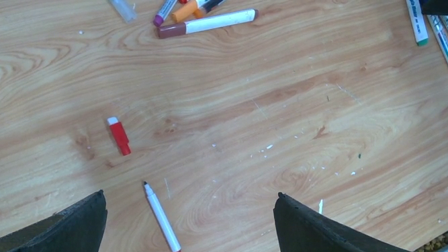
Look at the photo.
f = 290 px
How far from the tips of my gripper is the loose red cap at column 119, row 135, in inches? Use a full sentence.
From the fingertips, the distance to the loose red cap at column 119, row 135 comes to 6.6 inches.

